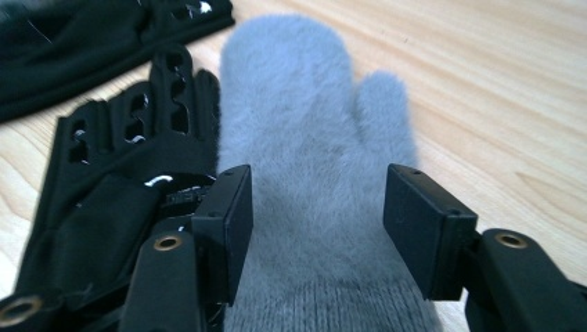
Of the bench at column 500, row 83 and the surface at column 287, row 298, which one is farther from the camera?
The bench at column 500, row 83.
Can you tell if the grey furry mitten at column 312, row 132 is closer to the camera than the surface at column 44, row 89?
Yes.
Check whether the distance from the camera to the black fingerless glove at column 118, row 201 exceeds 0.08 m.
Yes.
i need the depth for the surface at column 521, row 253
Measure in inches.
2.4 in.
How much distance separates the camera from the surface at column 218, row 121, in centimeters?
17.0 cm.
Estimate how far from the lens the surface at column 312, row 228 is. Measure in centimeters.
10.9 cm.
